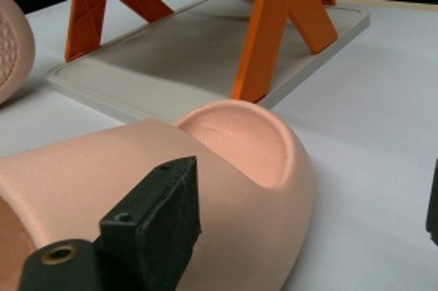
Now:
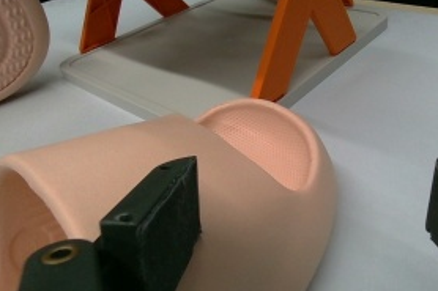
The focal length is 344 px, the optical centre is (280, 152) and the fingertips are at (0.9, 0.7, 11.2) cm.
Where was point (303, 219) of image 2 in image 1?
[277, 215]
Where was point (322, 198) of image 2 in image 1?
[297, 195]
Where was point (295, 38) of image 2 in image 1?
[273, 38]
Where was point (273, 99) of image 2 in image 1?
[253, 100]
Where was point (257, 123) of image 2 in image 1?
[236, 124]
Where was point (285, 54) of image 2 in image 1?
[264, 54]
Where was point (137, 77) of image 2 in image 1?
[122, 84]
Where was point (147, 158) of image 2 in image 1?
[119, 162]
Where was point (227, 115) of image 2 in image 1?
[207, 117]
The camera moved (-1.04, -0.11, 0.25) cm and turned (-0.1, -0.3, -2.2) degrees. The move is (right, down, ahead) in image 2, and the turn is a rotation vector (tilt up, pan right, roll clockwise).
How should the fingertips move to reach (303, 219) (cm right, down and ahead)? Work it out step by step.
Match in image 1: (277, 215)
Lens distortion: small
Without the rotation = (277, 215) rotated by (0.1, 0.3, 2.2) degrees = (276, 214)
Disparity in x = 276 - 303 = -27 px
Pixels from centre = 276 - 280 = -4 px
Depth = (focal length × move right - pixels from centre × move ahead) / disparity = (344 × (-1.04) - (-4) × 0.25) / (-27) = (-357.76 - (-1)) / (-27) = -356.76 / (-27) = 13.2 cm
Right of the camera = (x - centre x) × depth / focal length = (303 - 280) × 13.2 / 344 = 0.9 cm
Down from the camera = (y - centre y) × depth / focal length = (219 - 152) × 13.2 / 344 = 2.6 cm
From the fingertips = (right, down, depth) - fingertips = (0.9, 2.6, 13.2) - (0.9, 0.7, 11.2) = (0.0, 1.9, 2.0) cm
Between the fingers? no
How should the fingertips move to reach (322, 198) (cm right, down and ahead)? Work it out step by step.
Match in image 1: (297, 195)
Lens distortion: small
Without the rotation = (297, 195) rotated by (0.1, 0.3, 2.2) degrees = (297, 195)
Disparity in x = 297 - 322 = -25 px
Pixels from centre = 297 - 280 = 17 px
Depth = (focal length × move right - pixels from centre × move ahead) / disparity = (344 × (-1.04) - 17 × 0.25) / (-25) = (-357.76 - 4.25) / (-25) = -362.01 / (-25) = 14.5 cm
Right of the camera = (x - centre x) × depth / focal length = (322 - 280) × 14.5 / 344 = 1.8 cm
Down from the camera = (y - centre y) × depth / focal length = (198 - 152) × 14.5 / 344 = 1.9 cm
From the fingertips = (right, down, depth) - fingertips = (1.8, 1.9, 14.5) - (0.9, 0.7, 11.2) = (0.9, 1.2, 3.3) cm
Between the fingers? no
